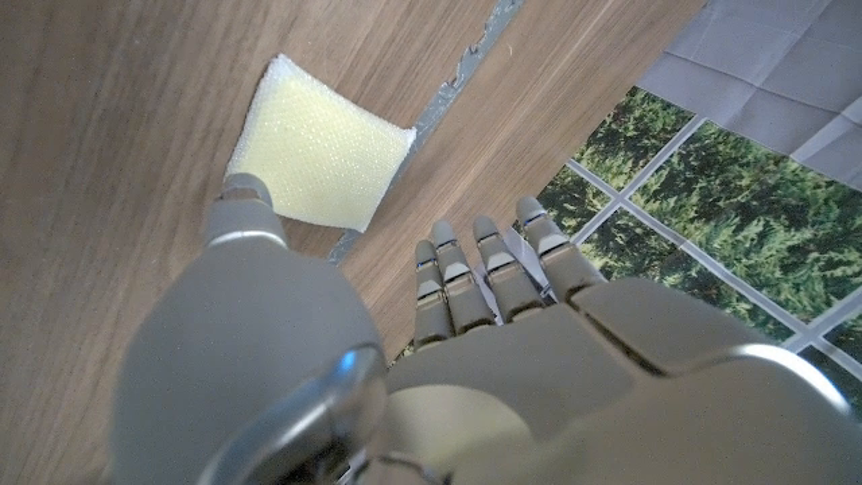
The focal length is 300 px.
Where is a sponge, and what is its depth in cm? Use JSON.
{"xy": [319, 159], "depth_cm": 17.2}
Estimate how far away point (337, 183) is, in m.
0.192
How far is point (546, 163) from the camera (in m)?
0.382
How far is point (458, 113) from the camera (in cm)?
23.7
